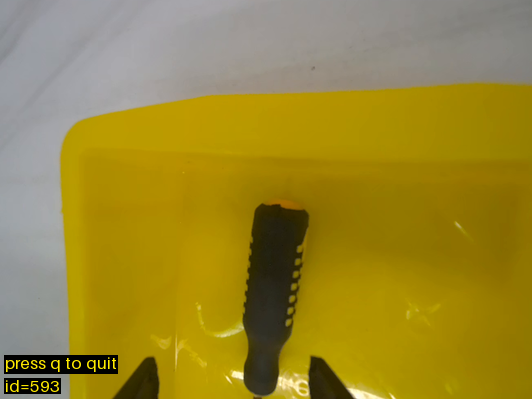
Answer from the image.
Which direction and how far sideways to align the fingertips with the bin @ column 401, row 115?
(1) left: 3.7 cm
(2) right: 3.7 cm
2
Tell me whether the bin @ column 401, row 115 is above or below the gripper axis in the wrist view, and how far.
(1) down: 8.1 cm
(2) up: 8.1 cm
2
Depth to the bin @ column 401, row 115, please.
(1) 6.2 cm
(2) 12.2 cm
1
